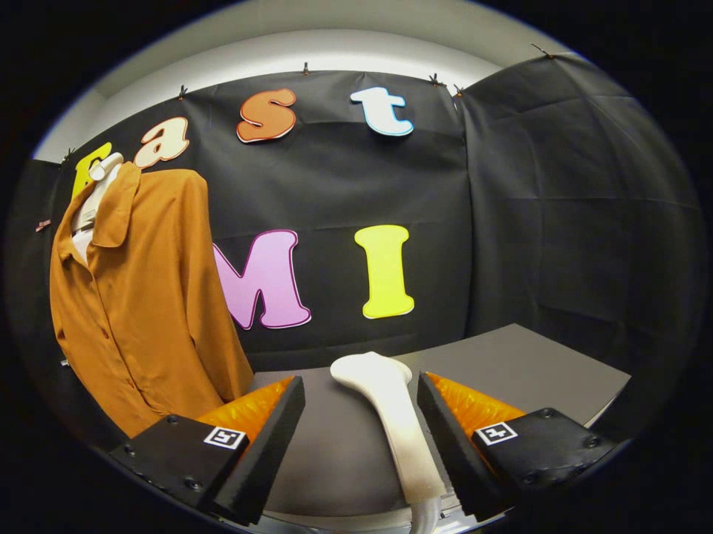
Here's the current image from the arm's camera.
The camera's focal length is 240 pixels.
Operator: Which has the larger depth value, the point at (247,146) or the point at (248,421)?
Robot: point at (247,146)
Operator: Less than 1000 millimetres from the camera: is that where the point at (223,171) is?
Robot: Yes.
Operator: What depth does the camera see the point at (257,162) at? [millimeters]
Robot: 626
